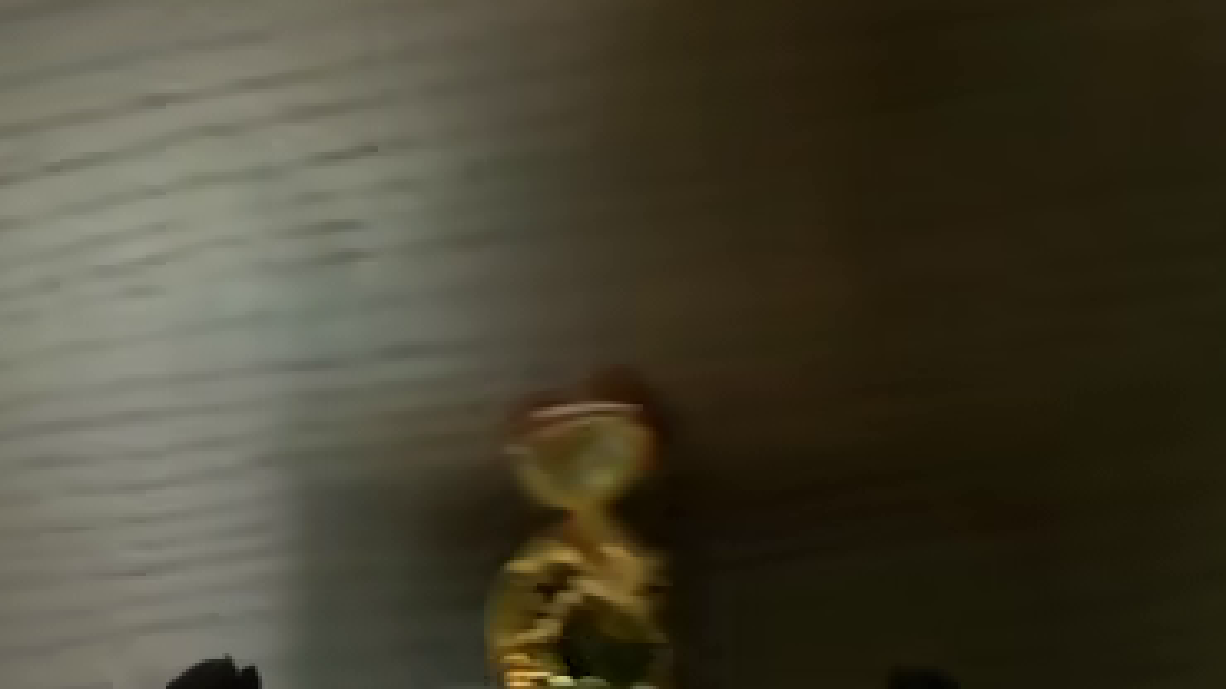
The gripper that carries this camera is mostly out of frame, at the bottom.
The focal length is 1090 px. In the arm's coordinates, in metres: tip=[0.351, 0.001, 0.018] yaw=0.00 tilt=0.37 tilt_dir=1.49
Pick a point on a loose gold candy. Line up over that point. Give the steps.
Loose gold candy: at (591, 637)
Where the gripper would land: (584, 617)
Gap right in the image: about 0.001 m
Gap up in the image: about -0.002 m
Image right, in the arm's axes = (cos(yaw), sin(yaw)) = (cos(0.00), sin(0.00)) = (1.000, 0.000)
Image up, in the arm's axes = (-sin(yaw), cos(yaw)) = (0.000, 1.000)
Move = gap right * image right + gap up * image up = 0.001 * (1.000, 0.000) + (-0.002) * (0.000, 1.000) = (0.001, -0.002) m
New position = tip + move = (0.351, 0.001) + (0.001, -0.002) = (0.352, -0.001) m
Length of the move = sqrt(0.001^2 + (-0.002)^2) = 0.002 m
Already lined up (within 0.02 m)? 0.002 < 0.02, so yes
